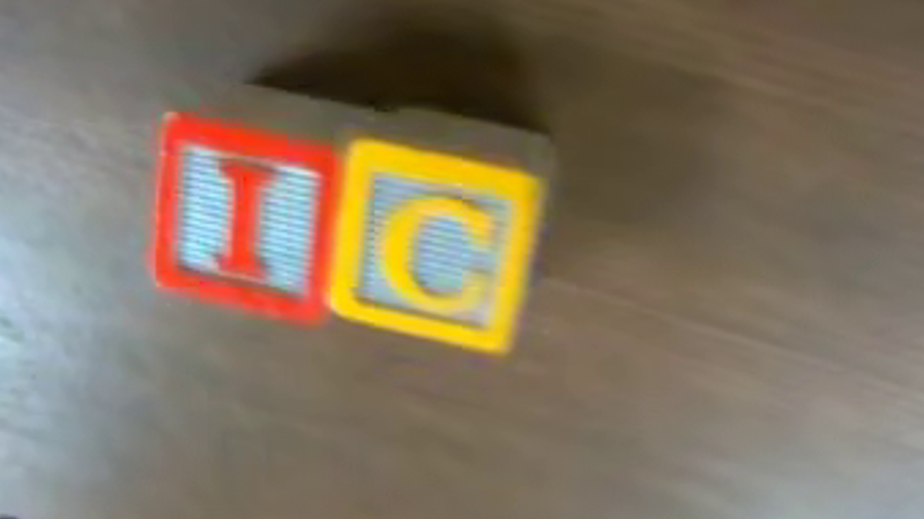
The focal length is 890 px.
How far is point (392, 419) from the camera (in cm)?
17.9
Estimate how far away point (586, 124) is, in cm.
15.3
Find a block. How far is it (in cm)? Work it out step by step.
Location: (446, 176)
Edge pixels: (341, 208), (534, 247)
Size in the image = √((534 − 341)² + (247 − 208)²) = 197 px
True size ≈ 3.0 cm
Distance = focal length × true size / size in the image = 890 × 3.0 / 197 = 13.6 cm
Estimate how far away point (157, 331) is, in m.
0.182
